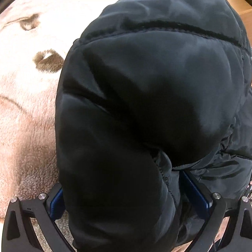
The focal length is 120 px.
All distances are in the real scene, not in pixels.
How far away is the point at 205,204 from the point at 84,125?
0.291 feet

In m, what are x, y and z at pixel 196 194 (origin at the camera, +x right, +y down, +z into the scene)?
(0.052, 0.050, 0.066)

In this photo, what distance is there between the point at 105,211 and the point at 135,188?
0.071ft

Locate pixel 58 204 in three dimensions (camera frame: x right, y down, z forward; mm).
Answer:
(-49, 55, 61)

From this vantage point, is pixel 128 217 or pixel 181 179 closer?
pixel 128 217

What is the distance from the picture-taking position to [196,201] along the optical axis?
0.063 meters

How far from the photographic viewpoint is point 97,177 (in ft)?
0.188

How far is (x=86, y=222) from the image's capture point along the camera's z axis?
2.00 inches

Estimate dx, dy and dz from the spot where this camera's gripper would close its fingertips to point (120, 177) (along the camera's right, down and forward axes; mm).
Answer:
(-7, -19, -70)

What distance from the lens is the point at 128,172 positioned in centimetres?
5.8

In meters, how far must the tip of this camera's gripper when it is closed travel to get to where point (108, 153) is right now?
0.076

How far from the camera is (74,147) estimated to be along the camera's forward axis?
0.198 ft

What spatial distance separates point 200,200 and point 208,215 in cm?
1.5

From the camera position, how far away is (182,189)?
0.089 meters

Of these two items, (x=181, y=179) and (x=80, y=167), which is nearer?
(x=80, y=167)

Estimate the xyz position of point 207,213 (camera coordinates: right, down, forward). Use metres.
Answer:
(0.050, 0.052, 0.045)

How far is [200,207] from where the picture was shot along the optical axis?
0.057m

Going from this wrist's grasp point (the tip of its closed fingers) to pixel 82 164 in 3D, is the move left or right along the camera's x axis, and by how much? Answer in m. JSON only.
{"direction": "left", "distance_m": 0.028}

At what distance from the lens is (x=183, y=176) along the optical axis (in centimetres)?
9.1

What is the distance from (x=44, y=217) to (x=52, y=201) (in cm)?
1.8

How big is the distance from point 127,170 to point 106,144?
0.057ft

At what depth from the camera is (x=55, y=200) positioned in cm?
6.0
